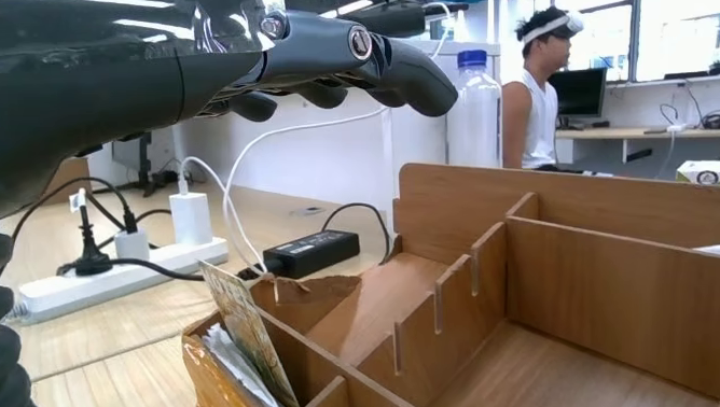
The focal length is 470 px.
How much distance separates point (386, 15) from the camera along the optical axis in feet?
1.750

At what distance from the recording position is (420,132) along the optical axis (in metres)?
0.502

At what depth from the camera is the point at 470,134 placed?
487 mm

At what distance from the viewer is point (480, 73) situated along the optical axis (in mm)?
489

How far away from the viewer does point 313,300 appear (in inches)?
10.26

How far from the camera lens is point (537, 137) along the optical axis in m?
1.767
